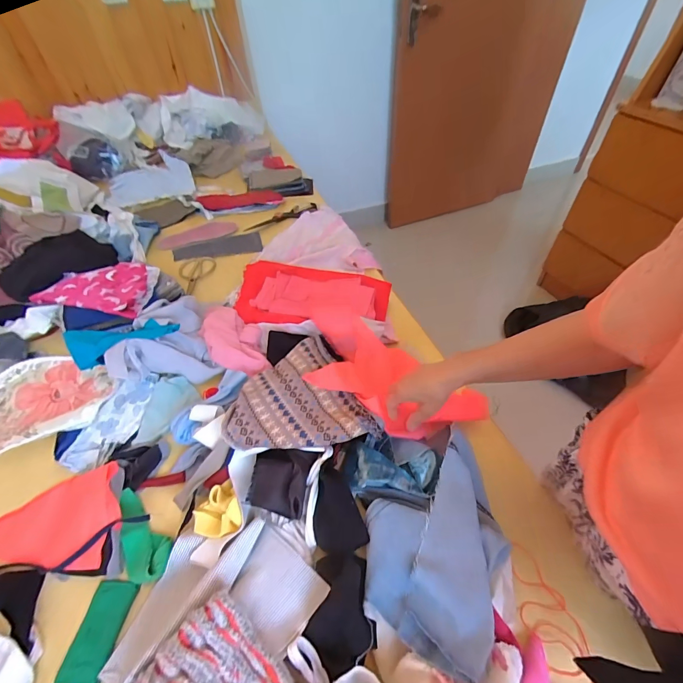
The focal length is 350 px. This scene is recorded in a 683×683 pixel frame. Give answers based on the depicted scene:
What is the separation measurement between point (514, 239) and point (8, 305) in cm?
225.0

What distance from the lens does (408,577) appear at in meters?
0.414

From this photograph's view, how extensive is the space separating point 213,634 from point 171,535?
0.557 feet

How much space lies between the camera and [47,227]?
787mm

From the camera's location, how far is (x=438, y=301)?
7.095ft

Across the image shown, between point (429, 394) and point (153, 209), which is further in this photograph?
point (153, 209)

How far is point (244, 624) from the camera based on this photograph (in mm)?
372

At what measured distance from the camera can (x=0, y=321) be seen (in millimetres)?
754

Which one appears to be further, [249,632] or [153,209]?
[153,209]

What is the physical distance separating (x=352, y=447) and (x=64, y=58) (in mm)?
1838

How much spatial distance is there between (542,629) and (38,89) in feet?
6.150

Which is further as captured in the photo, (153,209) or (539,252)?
(539,252)

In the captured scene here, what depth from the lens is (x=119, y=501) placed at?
1.595 feet

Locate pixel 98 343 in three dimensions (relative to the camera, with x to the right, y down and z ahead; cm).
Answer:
(-43.9, 0.3, 64.1)

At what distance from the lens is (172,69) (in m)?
1.379

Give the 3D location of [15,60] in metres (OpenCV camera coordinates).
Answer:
(-1.023, -0.884, 1.117)

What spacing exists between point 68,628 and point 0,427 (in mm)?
363

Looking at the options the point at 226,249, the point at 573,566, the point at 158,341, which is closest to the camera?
the point at 573,566

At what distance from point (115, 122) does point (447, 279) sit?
1718 mm

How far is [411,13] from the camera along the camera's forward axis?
2.632ft

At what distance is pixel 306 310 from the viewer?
2.318ft

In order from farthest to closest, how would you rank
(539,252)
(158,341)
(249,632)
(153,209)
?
(539,252), (153,209), (158,341), (249,632)

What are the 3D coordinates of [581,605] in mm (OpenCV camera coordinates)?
(306, 336, 432)
